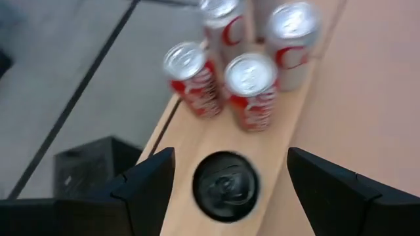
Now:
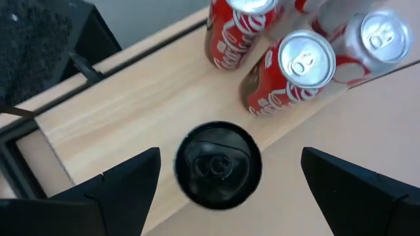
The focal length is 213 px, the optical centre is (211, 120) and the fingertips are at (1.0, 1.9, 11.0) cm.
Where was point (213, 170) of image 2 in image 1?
[221, 191]
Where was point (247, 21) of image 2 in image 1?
[198, 79]
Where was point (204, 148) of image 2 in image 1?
[209, 180]
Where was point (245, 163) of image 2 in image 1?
[241, 172]
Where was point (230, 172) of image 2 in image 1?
[234, 184]
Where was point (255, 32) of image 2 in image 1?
[208, 81]
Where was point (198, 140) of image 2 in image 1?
[203, 177]
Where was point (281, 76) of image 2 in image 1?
[240, 97]
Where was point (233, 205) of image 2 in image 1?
[249, 209]
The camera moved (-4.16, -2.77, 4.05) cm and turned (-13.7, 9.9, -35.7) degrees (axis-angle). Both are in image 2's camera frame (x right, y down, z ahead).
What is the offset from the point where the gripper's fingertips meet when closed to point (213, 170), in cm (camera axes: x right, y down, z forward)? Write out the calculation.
Match in image 1: (221, 191)
Lens distortion: small
Corrected for the turn = (221, 191) rotated by (13.7, -9.9, 35.7) degrees = (159, 123)
Parallax in x = 159 - 213 = -54 px
Pixels from centre = 159 - 211 = -52 px
Depth = (focal length × move right - pixels from centre × move ahead) / parallax = (213 × (-4.16) - (-52) × 4.05) / (-54) = (-886.08 - (-210.6)) / (-54) = -675.48 / (-54) = 12.5 cm
Right of the camera = (x - centre x) × depth / focal length = (213 - 211) × 12.5 / 213 = 0.1 cm
Down from the camera = (y - centre y) × depth / focal length = (170 - 120) × 12.5 / 213 = 2.9 cm
From the fingertips = (right, down, depth) - fingertips = (0.1, 2.9, 12.5) - (1.0, 1.9, 11.0) = (-0.9, 1.0, 1.5) cm
Would closing now pinch that exact spot? maybe
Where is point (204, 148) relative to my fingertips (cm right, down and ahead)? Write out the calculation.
Match in image 1: (209, 180)
Lens distortion: small
Corrected for the turn = (209, 180) rotated by (13.7, -9.9, 35.7) degrees = (155, 108)
Parallax in x = 155 - 204 = -49 px
Pixels from centre = 155 - 211 = -56 px
Depth = (focal length × move right - pixels from centre × move ahead) / parallax = (213 × (-4.16) - (-56) × 4.05) / (-49) = (-886.08 - (-226.8)) / (-49) = -659.28 / (-49) = 13.5 cm
Right of the camera = (x - centre x) × depth / focal length = (204 - 211) × 13.5 / 213 = -0.4 cm
Down from the camera = (y - centre y) × depth / focal length = (148 - 120) × 13.5 / 213 = 1.8 cm
From the fingertips = (right, down, depth) - fingertips = (-0.4, 1.8, 13.5) - (1.0, 1.9, 11.0) = (-1.4, -0.1, 2.5) cm
Would closing now pinch that exact spot? no
